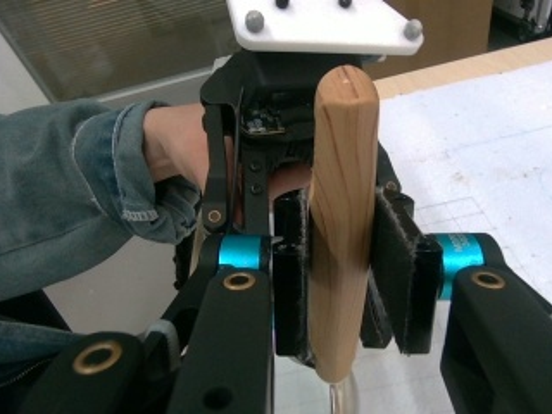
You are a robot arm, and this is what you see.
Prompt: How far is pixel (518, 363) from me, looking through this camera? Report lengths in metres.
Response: 0.048

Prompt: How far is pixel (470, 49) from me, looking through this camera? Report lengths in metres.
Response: 1.720

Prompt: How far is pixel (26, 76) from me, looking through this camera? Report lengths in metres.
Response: 2.450

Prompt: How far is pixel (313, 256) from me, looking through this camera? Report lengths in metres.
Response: 0.094

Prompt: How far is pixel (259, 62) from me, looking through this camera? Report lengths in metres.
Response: 0.144

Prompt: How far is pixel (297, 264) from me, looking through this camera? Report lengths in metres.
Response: 0.076

